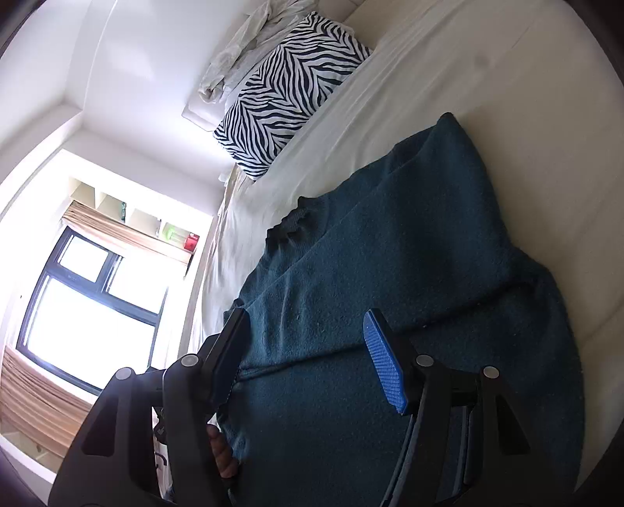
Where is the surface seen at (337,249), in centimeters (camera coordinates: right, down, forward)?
(3.1, -0.2, 23.6)

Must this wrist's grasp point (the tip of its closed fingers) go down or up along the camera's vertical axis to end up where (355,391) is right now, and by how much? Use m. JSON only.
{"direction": "down", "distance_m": 0.070}

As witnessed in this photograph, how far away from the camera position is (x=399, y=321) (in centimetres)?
14.8

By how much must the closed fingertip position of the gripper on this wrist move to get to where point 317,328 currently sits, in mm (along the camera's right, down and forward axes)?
(9, 34, 86)

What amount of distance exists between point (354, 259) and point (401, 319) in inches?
3.00

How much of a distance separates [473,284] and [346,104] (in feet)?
1.461

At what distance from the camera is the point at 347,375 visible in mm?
174

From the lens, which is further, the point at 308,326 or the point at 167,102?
the point at 167,102

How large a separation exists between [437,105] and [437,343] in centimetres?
24.1

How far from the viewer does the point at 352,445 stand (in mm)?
136

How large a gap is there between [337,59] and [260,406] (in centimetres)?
76.0

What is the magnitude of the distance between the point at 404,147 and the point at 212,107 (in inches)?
70.91

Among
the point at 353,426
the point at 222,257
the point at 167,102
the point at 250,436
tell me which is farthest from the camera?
the point at 167,102

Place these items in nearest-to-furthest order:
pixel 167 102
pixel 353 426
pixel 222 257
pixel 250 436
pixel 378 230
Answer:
pixel 353 426
pixel 378 230
pixel 250 436
pixel 222 257
pixel 167 102

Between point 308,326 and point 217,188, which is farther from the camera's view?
point 217,188

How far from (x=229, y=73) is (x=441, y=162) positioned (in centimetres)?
93.6

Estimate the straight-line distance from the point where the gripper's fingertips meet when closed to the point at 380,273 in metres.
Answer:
0.078

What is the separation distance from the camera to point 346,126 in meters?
0.370

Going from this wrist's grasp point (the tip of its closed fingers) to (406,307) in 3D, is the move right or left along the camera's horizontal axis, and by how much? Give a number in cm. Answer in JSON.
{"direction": "right", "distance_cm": 6.6}

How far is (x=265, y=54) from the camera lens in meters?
0.633

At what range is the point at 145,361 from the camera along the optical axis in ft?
6.294

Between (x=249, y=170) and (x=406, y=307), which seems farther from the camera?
(x=249, y=170)

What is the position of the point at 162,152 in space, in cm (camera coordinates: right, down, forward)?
(-139.6, -96.9, 191.4)

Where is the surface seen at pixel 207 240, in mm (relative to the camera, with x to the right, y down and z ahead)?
(-846, -100, 1963)

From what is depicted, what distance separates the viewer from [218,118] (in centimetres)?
156.6

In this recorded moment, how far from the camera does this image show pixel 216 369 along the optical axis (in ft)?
0.241

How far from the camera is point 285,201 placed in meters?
0.471
